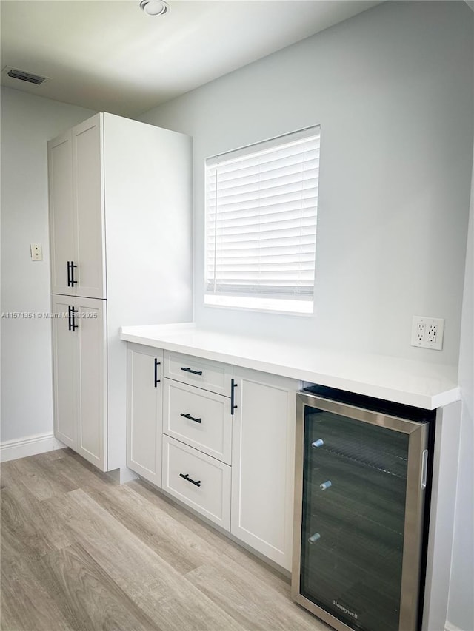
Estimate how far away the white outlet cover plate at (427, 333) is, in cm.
182.6
